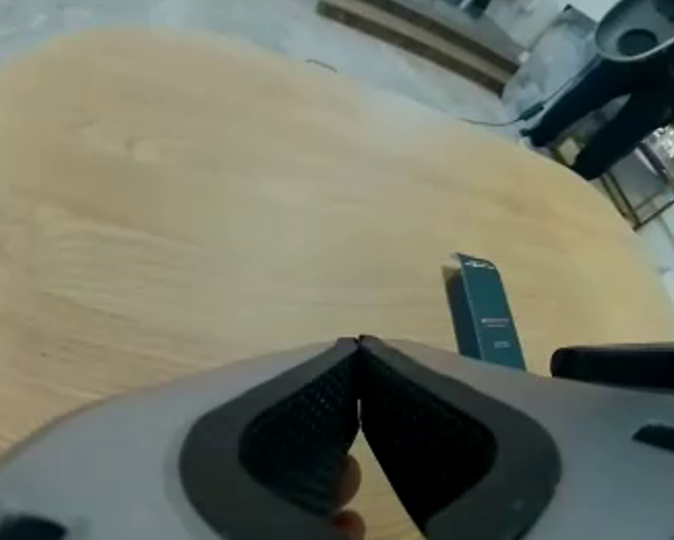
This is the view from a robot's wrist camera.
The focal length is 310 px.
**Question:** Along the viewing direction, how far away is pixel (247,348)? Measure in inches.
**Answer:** Pixel (247,348) sits about 6.9 inches away.

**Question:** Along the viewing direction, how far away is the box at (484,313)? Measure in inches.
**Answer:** The box at (484,313) sits about 8.8 inches away.

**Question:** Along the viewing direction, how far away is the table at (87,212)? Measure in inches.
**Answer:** The table at (87,212) sits about 6.6 inches away.

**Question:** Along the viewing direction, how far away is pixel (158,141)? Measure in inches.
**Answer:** Pixel (158,141) sits about 8.0 inches away.

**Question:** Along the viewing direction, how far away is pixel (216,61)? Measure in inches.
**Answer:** Pixel (216,61) sits about 10.3 inches away.

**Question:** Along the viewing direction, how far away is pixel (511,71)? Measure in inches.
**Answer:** Pixel (511,71) sits about 75.4 inches away.

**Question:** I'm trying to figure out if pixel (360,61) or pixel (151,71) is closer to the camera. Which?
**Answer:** Pixel (151,71), it seems.

